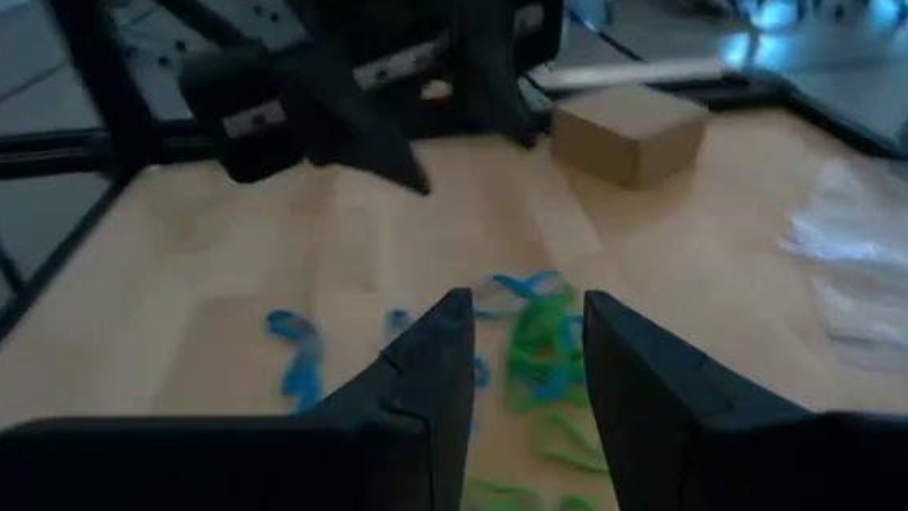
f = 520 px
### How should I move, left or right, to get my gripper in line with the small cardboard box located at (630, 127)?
right

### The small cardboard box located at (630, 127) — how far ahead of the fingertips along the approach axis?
14.4 inches

